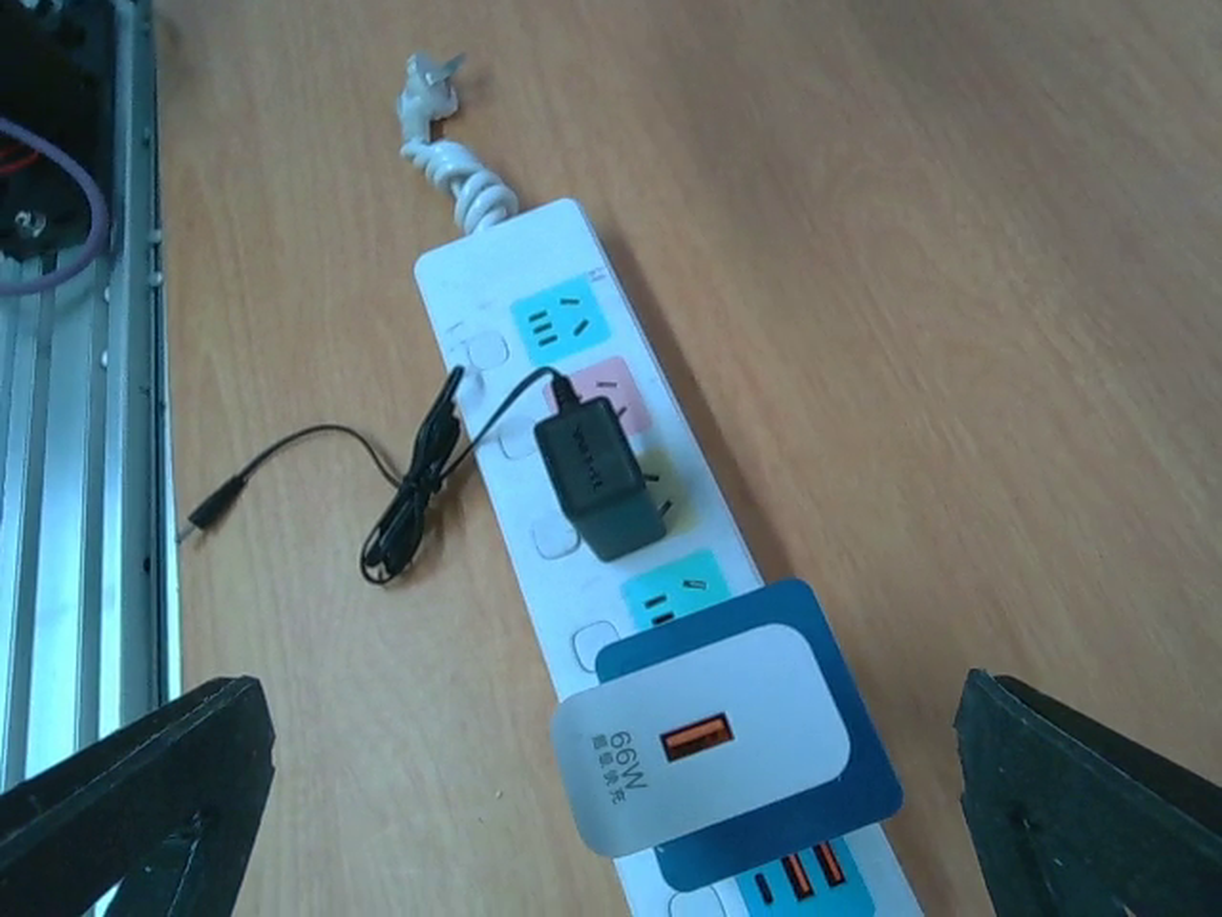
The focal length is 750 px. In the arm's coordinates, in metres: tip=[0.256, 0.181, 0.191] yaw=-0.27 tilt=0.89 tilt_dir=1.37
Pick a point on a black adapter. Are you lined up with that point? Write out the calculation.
Black adapter: pixel (592, 467)
Where the gripper would land if it went straight down: (634, 744)
Offset right in the picture ≈ -0.015 m
Offset up in the picture ≈ 0.081 m
Picture right, in the arm's axes = (cos(yaw), sin(yaw)) = (cos(-0.27), sin(-0.27)) = (0.964, -0.267)
Picture up, in the arm's axes = (-sin(yaw), cos(yaw)) = (0.267, 0.964)
Move = offset right × picture right + offset up × picture up = -0.015 × (0.964, -0.267) + 0.081 × (0.267, 0.964) = (0.007, 0.082) m
New position = tip + move = (0.256, 0.181) + (0.007, 0.082) = (0.263, 0.263) m
Distance to move = √(0.007² + 0.082²) = 0.082 m
Lined up (within 0.02 m)? 0.082 ≥ 0.02, so no
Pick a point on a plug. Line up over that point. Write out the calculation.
Plug: pixel (426, 100)
Where the gripper would land if it went straight down: (634, 744)
Offset right in the picture ≈ -0.110 m
Offset up in the picture ≈ 0.315 m
Picture right, in the arm's axes = (cos(yaw), sin(yaw)) = (cos(-0.27), sin(-0.27)) = (0.964, -0.267)
Picture up, in the arm's axes = (-sin(yaw), cos(yaw)) = (0.267, 0.964)
Move = offset right × picture right + offset up × picture up = -0.110 × (0.964, -0.267) + 0.315 × (0.267, 0.964) = (-0.022, 0.333) m
New position = tip + move = (0.256, 0.181) + (-0.022, 0.333) = (0.234, 0.514) m
Distance to move = √((-0.022)² + 0.333²) = 0.334 m
Lined up already (within 0.02 m)? 0.334 ≥ 0.02, so no
